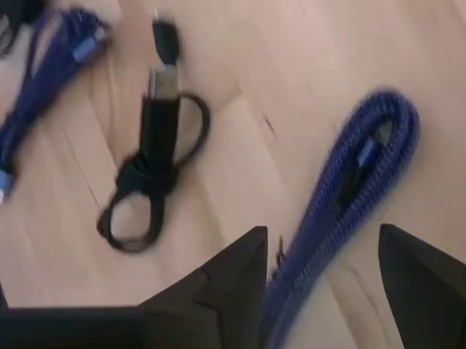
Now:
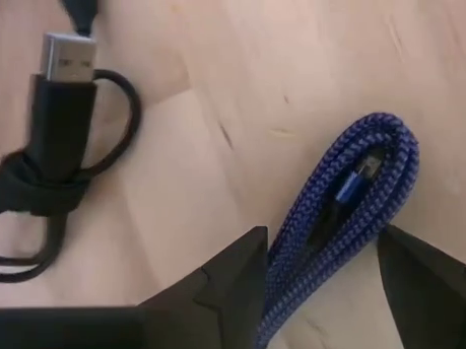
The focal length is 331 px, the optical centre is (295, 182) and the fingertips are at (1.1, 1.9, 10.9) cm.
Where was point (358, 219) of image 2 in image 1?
[372, 182]
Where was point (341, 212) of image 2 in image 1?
[362, 173]
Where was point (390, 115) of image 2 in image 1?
[391, 90]
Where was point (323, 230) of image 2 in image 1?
[349, 190]
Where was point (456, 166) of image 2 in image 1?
[456, 119]
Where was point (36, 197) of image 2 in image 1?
[144, 182]
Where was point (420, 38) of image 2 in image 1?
[407, 26]
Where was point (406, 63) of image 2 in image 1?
[399, 47]
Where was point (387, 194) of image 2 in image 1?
[394, 159]
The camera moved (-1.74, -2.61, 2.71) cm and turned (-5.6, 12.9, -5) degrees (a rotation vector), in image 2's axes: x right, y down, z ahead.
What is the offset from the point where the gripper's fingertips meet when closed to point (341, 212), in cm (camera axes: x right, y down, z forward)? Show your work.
In image 1: (362, 173)
Lens distortion: small
Without the rotation = (362, 173) rotated by (5.6, -12.9, 5) degrees = (289, 143)
Disparity in y = 143 − 212 = -69 px
Pixels from centre = 143 − 182 = -39 px
Depth = (focal length × move down − pixels from centre × move ahead) ÷ disparity = (331 × (-2.61) − (-39) × 2.71) ÷ (-69) = (-863.91 − (-105.69)) ÷ (-69) = -758.22 ÷ (-69) = 11.0 cm
Right of the camera = (x − centre x) × depth ÷ focal length = (341 − 295) × 11.0 ÷ 331 = 1.5 cm
Down from the camera = (y − centre y) × depth ÷ focal length = (212 − 182) × 11.0 ÷ 331 = 1.0 cm
Offset = (right, down, depth) − fingertips = (1.5, 1.0, 11.0) − (1.1, 1.9, 10.9) = (0.4, -0.9, 0.1) cm
Between the fingers? yes
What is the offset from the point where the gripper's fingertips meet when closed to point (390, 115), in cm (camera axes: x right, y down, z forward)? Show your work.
In image 1: (391, 90)
Lens distortion: small
Without the rotation = (391, 90) rotated by (5.6, -12.9, 5) degrees = (325, 64)
Disparity in x = 325 − 390 = -65 px
Pixels from centre = 325 − 295 = 30 px
Depth = (focal length × move right − pixels from centre × move ahead) ÷ disparity = (331 × (-1.74) − 30 × 2.71) ÷ (-65) = (-575.94 − 81.3) ÷ (-65) = -657.24 ÷ (-65) = 10.1 cm
Right of the camera = (x − centre x) × depth ÷ focal length = (390 − 295) × 10.1 ÷ 331 = 2.9 cm
Down from the camera = (y − centre y) × depth ÷ focal length = (115 − 182) × 10.1 ÷ 331 = -2.0 cm
Offset = (right, down, depth) − fingertips = (2.9, -2.0, 10.1) − (1.1, 1.9, 10.9) = (1.8, -3.9, -0.8) cm
Between the fingers? no
